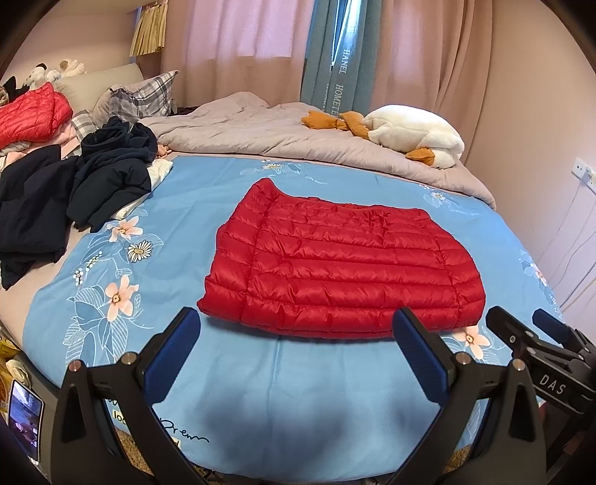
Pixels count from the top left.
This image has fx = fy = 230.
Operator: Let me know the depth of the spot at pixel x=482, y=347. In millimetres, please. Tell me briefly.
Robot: In camera coordinates, the spot at pixel x=482, y=347 has a depth of 274 mm.
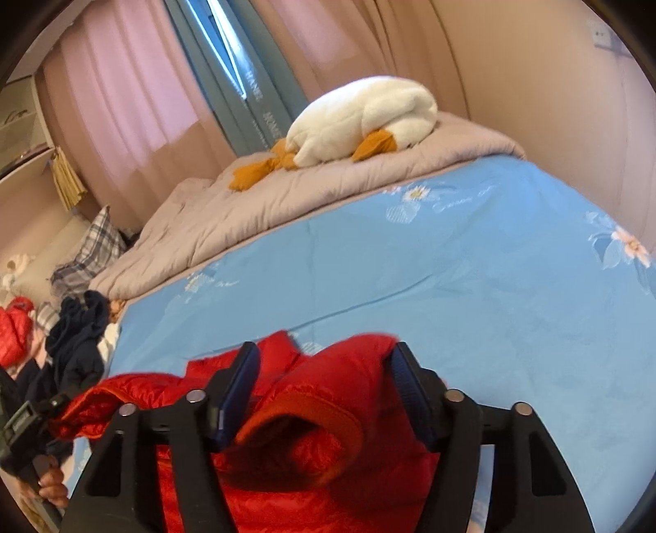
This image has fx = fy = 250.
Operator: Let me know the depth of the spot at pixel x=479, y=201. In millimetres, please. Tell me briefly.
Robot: In camera coordinates, the spot at pixel x=479, y=201 has a depth of 417 mm.
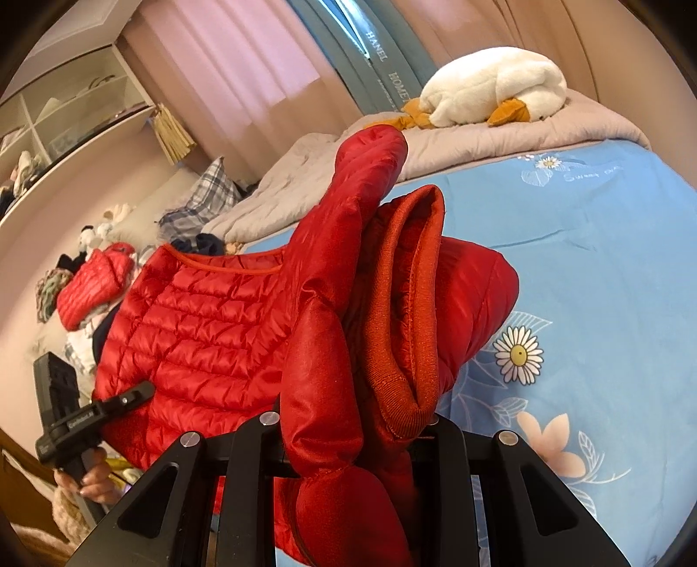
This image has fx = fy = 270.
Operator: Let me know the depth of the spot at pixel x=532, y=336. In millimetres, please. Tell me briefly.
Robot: In camera coordinates, the spot at pixel x=532, y=336 has a depth of 239 mm.
